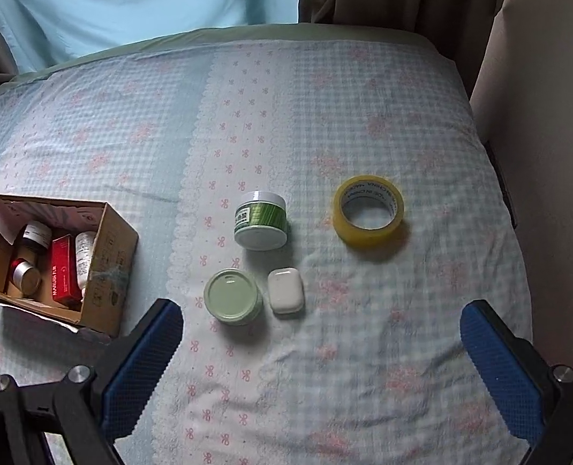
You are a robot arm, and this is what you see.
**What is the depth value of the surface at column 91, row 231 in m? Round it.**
0.45 meters

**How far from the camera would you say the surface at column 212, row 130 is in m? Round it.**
0.55 meters

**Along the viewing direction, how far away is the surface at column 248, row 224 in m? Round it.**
0.40 meters

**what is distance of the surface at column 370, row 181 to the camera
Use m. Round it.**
0.44 meters

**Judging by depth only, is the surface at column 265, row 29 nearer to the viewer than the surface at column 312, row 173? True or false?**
False

